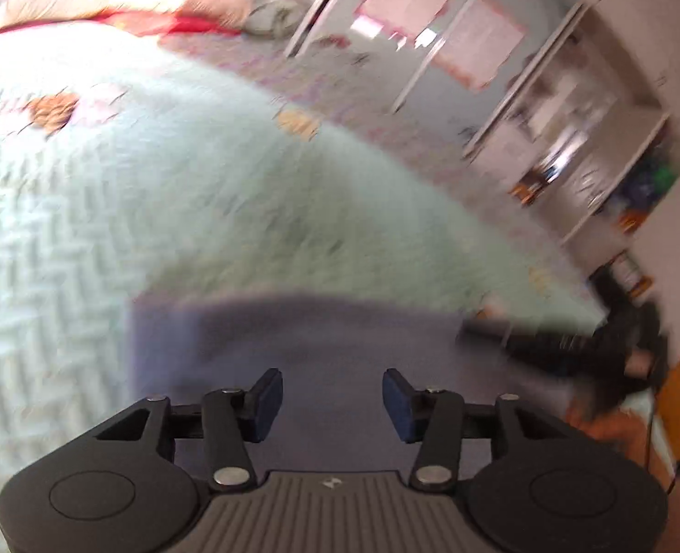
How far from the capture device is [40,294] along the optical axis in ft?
0.44

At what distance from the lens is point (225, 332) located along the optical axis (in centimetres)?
17.4

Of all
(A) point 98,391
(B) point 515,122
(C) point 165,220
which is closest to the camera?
(A) point 98,391

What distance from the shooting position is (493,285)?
386 mm

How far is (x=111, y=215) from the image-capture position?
0.20 metres

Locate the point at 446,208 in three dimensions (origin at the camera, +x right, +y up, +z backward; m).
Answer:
(0.164, 0.106, -0.504)

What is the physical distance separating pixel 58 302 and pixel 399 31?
2.19 meters

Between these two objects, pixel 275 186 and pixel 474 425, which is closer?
pixel 474 425

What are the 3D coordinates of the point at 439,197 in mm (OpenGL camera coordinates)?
(161, 128, -528)

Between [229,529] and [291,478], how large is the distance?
0.02 meters

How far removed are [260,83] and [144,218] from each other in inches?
19.96

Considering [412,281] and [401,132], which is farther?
[401,132]

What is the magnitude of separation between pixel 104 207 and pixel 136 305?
92 mm

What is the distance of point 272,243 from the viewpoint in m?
0.25

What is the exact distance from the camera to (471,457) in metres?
0.17

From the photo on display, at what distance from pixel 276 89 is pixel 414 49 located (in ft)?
5.29

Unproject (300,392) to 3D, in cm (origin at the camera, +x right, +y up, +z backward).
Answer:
(-2.0, -6.0, -17.1)

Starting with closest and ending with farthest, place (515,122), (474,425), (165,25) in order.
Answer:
(474,425) < (165,25) < (515,122)

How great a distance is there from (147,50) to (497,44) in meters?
2.01

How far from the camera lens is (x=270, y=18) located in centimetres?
166.7

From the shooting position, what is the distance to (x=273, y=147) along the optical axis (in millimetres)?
383

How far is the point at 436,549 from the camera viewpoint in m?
0.04

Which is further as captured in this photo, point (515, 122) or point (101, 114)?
point (515, 122)
